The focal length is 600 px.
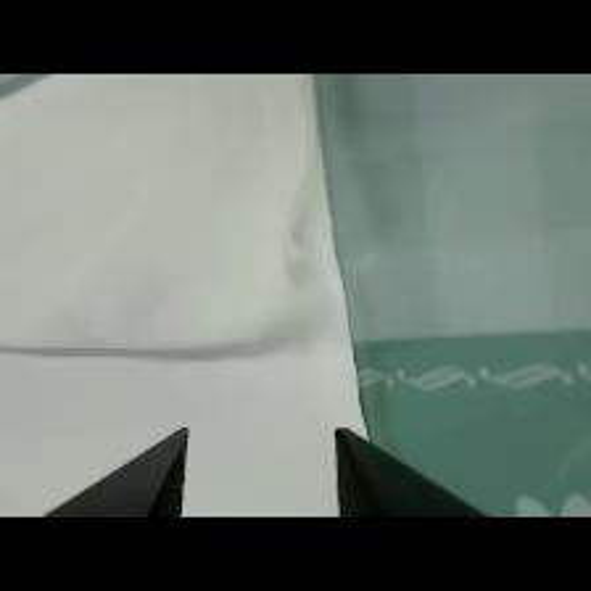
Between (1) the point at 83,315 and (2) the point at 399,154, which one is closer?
(2) the point at 399,154

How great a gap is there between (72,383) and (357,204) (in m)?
0.239

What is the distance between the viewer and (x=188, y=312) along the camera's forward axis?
1.115ft

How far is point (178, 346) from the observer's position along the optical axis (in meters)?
0.352

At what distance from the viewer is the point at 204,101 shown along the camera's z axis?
29.2 cm

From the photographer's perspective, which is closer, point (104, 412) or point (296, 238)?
point (296, 238)

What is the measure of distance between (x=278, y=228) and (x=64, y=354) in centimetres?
19.2

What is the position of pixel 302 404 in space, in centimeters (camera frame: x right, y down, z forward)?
(2.4, 4.0, 31.6)

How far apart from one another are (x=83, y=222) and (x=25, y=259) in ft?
0.213

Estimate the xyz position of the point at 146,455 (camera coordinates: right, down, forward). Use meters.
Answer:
(-0.031, 0.035, 0.168)

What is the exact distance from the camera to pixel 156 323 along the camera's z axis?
0.355 m

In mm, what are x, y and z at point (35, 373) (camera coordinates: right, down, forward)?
(-156, 32, 426)

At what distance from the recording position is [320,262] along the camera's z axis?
0.950 feet

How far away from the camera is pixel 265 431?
0.332m

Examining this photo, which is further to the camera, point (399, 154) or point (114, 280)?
point (114, 280)

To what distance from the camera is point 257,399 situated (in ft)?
1.081

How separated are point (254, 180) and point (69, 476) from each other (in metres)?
0.271

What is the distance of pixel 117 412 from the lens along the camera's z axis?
0.393m

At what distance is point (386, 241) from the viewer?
0.269 meters

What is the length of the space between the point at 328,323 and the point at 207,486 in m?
0.139

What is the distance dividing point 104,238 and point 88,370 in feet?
0.303
